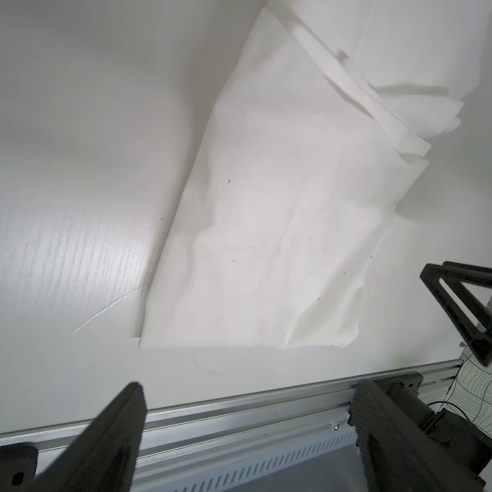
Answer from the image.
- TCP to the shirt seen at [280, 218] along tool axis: 6.4in
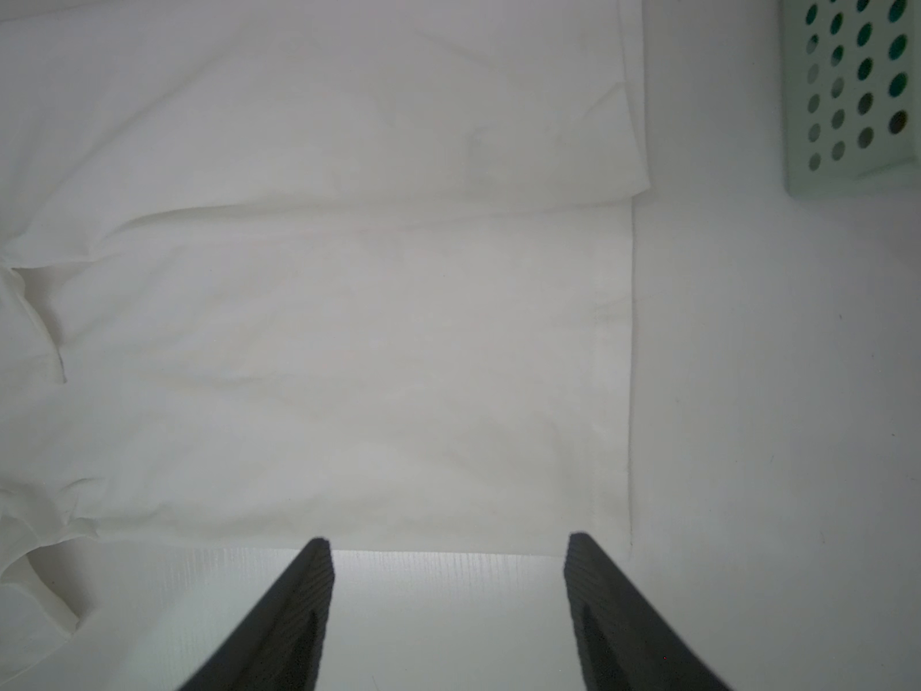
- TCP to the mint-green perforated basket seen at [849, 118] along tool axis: 6.1in
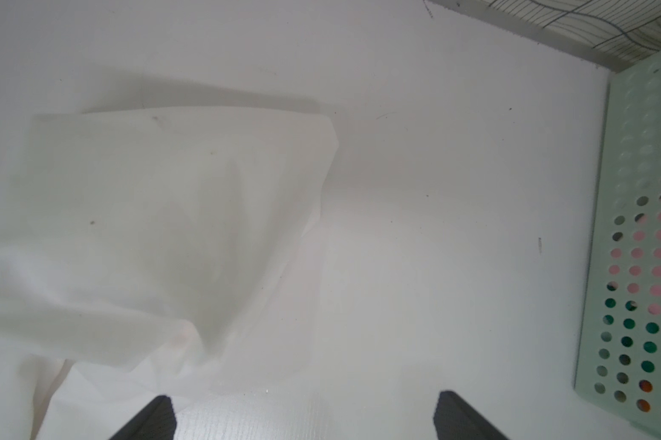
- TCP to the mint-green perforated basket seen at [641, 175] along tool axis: 7.9in
